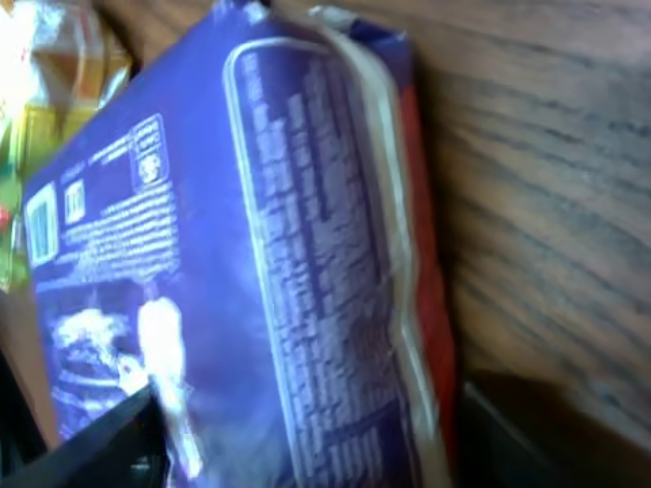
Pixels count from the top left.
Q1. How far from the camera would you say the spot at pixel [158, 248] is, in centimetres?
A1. Looks like 8.1 centimetres.

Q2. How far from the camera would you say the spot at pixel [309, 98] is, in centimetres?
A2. Looks like 6.3 centimetres.

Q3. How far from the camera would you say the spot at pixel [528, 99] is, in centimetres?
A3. Looks like 8.5 centimetres.

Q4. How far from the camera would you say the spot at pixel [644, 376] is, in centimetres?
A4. Looks like 7.9 centimetres.

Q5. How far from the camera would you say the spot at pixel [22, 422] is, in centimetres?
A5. Looks like 38.1 centimetres.

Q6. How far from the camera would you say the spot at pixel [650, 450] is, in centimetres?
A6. Looks like 8.0 centimetres.

